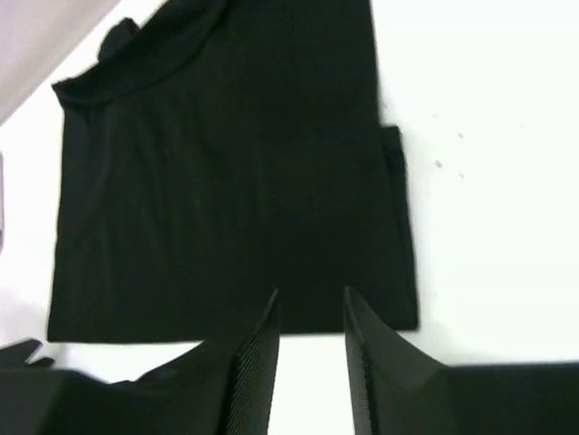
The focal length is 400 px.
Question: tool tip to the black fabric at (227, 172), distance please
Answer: roughly 7.9 inches

